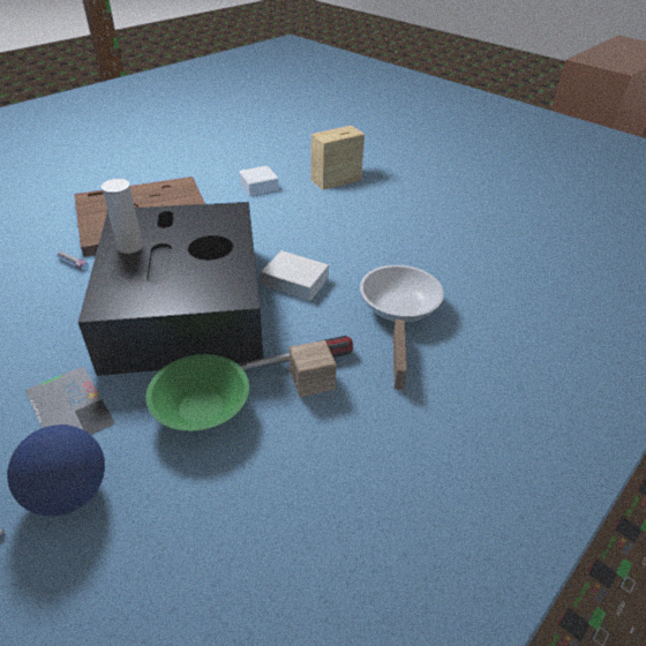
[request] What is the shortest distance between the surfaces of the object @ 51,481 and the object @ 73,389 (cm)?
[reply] 2.4 cm
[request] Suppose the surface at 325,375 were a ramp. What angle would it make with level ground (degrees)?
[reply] 90°
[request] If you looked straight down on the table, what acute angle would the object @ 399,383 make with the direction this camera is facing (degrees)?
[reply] 3°
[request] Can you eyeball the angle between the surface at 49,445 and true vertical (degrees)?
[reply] 82°
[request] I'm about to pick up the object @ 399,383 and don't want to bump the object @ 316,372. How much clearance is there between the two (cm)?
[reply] 5.6 cm
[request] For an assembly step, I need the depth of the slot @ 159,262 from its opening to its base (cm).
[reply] 0.5 cm
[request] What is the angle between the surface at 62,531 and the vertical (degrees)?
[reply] 90°
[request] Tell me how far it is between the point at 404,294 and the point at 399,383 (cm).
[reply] 14.4 cm
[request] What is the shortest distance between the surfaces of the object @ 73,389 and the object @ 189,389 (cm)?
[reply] 4.3 cm
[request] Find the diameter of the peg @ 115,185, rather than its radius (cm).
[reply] 2.6 cm
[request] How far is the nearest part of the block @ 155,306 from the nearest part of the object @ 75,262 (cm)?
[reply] 3.4 cm
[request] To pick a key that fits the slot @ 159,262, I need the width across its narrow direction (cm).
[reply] 2.2 cm
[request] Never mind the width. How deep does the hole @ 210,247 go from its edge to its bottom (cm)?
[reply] 2.4 cm
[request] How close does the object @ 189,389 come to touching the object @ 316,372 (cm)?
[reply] 4.5 cm
